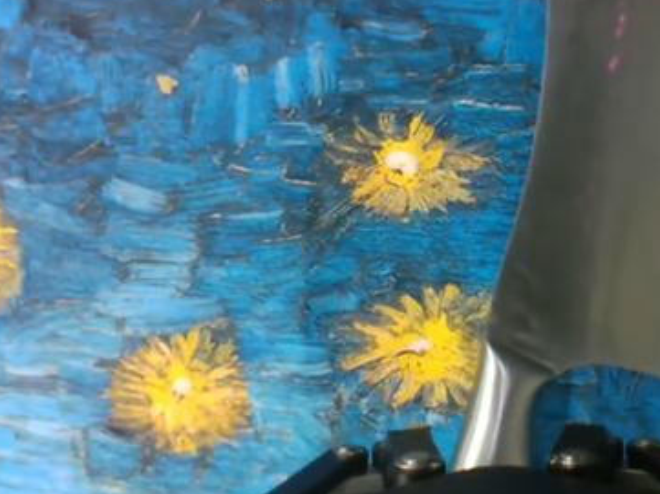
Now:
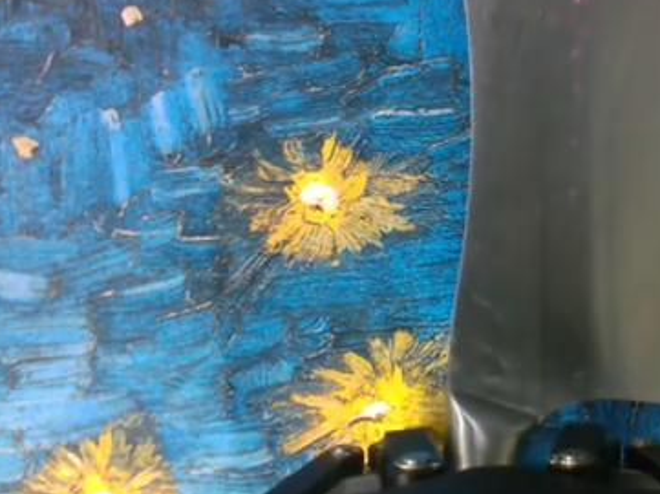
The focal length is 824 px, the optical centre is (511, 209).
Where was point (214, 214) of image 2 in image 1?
[314, 164]
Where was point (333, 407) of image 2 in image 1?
[386, 337]
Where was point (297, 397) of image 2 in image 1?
[357, 325]
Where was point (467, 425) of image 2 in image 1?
[495, 371]
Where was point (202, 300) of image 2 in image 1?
[294, 233]
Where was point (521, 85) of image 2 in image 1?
[583, 95]
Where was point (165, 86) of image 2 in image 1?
[290, 53]
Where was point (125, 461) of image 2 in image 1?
[206, 356]
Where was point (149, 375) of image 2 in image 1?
[239, 288]
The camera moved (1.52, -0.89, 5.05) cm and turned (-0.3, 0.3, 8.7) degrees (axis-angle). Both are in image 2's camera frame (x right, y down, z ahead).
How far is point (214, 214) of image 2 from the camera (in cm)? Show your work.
Same point in image 1: (314, 164)
Lens distortion: small
Corrected for the turn = (314, 164) rotated by (0.3, -0.3, -8.7) degrees = (305, 190)
Shift in x = 305 - 214 = 91 px
Pixels from centre = 305 - 511 = -206 px
Depth = (focal length · move right - pixels from centre · move ahead) / shift = (824 · 1.52 - (-206) · 5.05) / 91 = (1252.48 - (-1040.3)) / 91 = 2292.78 / 91 = 25.2 cm
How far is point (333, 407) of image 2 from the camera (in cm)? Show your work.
Same point in image 1: (386, 337)
Lens distortion: small
Corrected for the turn = (386, 337) rotated by (0.3, -0.3, -8.7) degrees = (402, 350)
Shift in x = 402 - 333 = 69 px
Pixels from centre = 402 - 511 = -109 px
Depth = (focal length · move right - pixels from centre · move ahead) / shift = (824 · 1.52 - (-109) · 5.05) / 69 = (1252.48 - (-550.45)) / 69 = 1802.93 / 69 = 26.1 cm
